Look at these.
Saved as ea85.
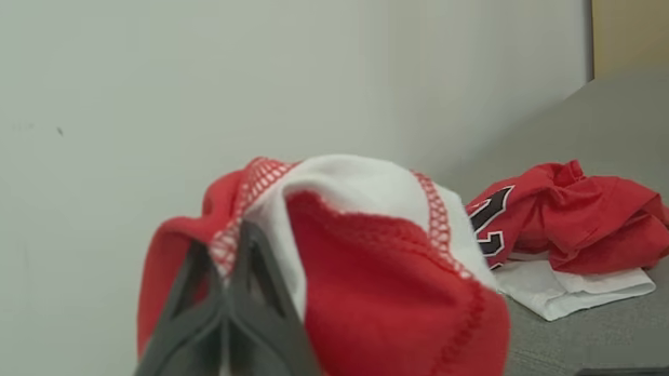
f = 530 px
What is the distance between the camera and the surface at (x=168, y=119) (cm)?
61.7

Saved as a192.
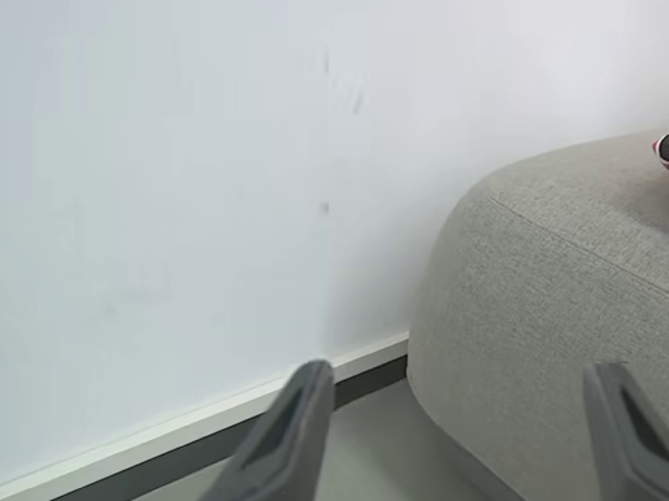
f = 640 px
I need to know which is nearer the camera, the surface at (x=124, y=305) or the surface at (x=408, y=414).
surface at (x=124, y=305)

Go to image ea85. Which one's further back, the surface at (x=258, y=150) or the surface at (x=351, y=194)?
surface at (x=258, y=150)

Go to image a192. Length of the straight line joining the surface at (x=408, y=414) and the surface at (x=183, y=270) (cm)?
30.8

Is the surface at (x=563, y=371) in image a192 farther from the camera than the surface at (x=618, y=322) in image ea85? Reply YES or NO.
NO

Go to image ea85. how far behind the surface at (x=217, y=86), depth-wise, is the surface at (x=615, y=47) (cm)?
84.3

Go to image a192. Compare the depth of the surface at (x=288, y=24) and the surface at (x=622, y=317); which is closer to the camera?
surface at (x=622, y=317)

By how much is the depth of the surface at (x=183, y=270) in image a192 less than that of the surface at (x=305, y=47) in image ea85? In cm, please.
24.2

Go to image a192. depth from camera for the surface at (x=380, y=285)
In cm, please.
67.8

